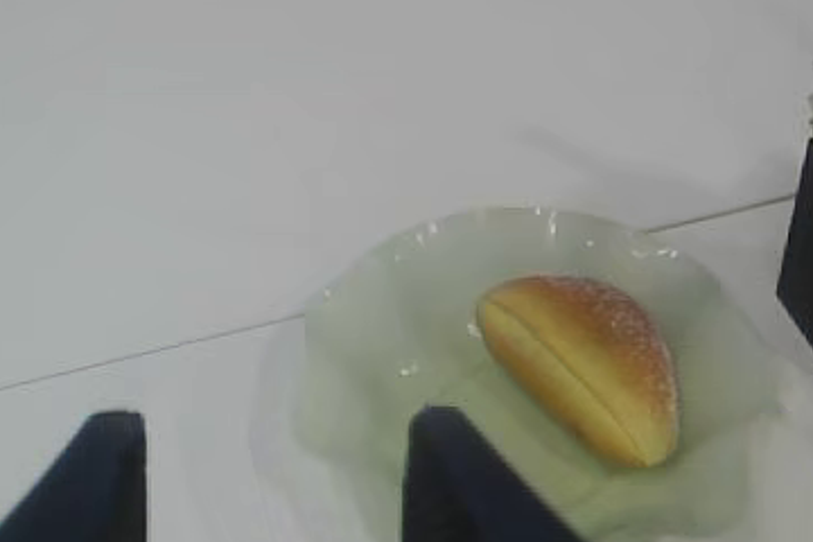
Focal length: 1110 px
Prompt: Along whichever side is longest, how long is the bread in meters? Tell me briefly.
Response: 0.102 m, roughly.

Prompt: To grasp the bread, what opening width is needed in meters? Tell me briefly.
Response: 0.066 m wide.

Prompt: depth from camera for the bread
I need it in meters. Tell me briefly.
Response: That's 0.519 m.

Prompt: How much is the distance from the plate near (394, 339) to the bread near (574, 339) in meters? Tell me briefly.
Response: approx 0.101 m

